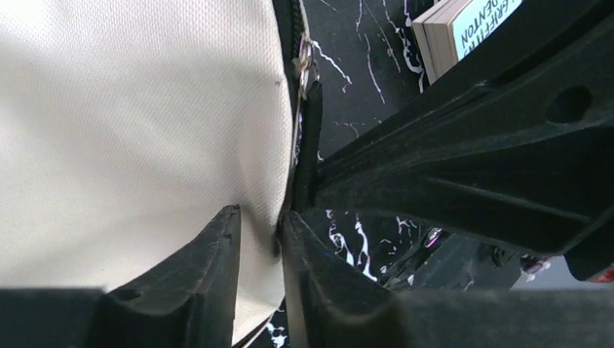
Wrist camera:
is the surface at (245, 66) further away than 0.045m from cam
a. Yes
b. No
a.

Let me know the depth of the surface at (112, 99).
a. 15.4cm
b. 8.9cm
a.

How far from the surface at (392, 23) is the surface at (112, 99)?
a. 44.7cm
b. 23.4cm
b.

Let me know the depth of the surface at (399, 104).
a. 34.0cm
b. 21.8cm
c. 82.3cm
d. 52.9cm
a.

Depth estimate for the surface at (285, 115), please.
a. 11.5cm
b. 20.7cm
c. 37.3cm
a.

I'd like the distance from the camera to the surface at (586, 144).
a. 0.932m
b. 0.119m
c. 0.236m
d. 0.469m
b.

